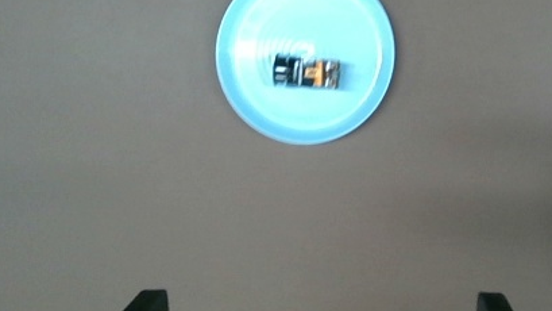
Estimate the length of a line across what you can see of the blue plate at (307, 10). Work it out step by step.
Actual span ~ 18.7 cm
Edges: (216, 53), (394, 53)
Apparent span = 394 - 216 = 178 px
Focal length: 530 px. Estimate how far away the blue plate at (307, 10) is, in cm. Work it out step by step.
Distance = focal length * actual span / apparent span = 530 * 18.7 / 178 = 55.7 cm
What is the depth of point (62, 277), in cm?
59.0
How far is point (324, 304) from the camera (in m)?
0.579
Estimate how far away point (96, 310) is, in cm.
59.1
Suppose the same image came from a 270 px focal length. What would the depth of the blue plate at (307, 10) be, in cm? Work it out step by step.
Distance = focal length * actual span / apparent span = 270 * 18.7 / 178 = 28.4 cm
